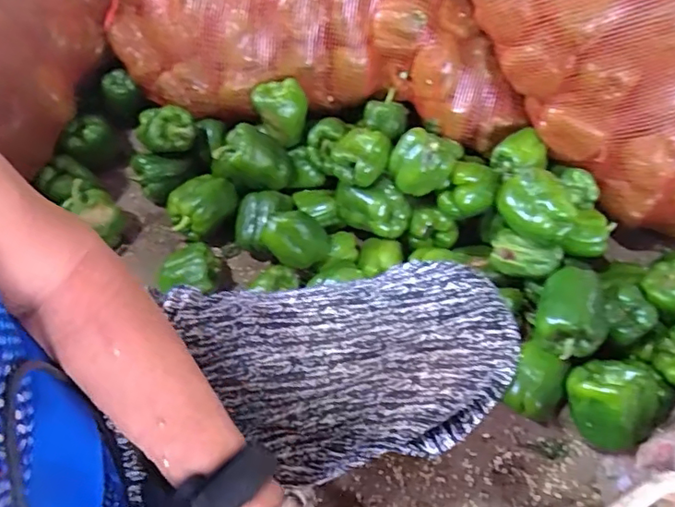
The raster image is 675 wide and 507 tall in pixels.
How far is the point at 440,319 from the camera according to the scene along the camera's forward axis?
0.417 m

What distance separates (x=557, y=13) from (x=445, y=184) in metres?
0.263

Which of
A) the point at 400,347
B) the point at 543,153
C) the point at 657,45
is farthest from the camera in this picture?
the point at 543,153

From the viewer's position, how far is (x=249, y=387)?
0.387 meters

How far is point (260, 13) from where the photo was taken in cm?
85.2

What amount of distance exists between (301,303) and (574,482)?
551mm

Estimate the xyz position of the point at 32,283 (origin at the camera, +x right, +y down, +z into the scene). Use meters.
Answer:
(-0.163, 0.016, 0.294)

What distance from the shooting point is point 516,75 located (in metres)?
0.772

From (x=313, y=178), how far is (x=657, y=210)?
531 millimetres

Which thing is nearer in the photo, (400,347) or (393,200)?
(400,347)

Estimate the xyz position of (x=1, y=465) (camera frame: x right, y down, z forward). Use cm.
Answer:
(-14.0, 8.9, 22.9)

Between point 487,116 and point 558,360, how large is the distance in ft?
1.276

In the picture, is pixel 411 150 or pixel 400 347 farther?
pixel 411 150

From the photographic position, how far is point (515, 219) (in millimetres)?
772

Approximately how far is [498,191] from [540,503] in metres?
0.428

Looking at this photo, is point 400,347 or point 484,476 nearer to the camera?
point 400,347

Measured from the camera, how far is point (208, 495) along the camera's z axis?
28.6cm

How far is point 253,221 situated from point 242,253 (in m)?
0.060

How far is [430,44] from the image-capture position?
82.3 cm

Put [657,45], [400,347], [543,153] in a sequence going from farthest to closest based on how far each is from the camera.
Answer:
[543,153] → [657,45] → [400,347]

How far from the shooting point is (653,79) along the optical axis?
2.343 ft

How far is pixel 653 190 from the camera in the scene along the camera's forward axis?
2.650 ft

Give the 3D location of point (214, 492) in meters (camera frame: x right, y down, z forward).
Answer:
(-0.064, 0.125, 0.287)
